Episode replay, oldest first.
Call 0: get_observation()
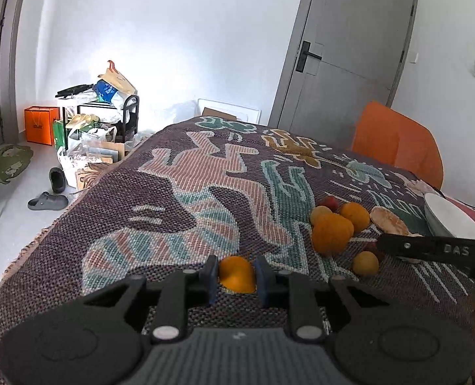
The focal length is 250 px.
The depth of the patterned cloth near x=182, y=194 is 25.8 centimeters.
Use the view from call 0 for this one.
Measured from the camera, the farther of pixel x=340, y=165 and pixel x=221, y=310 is pixel x=340, y=165.
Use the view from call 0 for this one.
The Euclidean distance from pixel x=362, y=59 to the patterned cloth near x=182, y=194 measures 176.9 centimeters.
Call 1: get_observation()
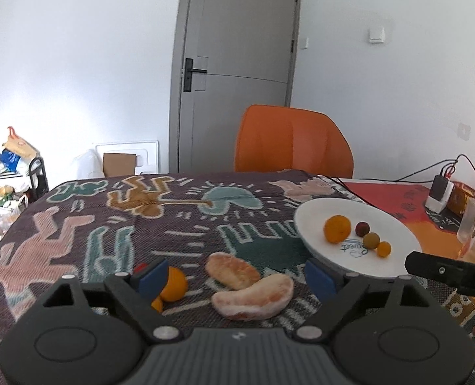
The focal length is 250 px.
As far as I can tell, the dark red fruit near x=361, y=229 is 35.1 centimeters from the camera.
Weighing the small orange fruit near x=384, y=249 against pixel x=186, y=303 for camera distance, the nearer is pixel x=186, y=303.
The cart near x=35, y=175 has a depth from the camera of 126.8 centimeters.
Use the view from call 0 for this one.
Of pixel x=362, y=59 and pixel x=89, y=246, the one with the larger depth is pixel x=362, y=59.
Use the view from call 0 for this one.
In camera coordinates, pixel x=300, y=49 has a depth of 142.0 centimeters.
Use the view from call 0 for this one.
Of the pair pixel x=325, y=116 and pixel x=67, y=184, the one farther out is pixel x=325, y=116.
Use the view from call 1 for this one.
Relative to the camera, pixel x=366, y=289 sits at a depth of 7.9 centimeters.
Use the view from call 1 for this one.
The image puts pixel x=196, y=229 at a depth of 34.4 centimeters.
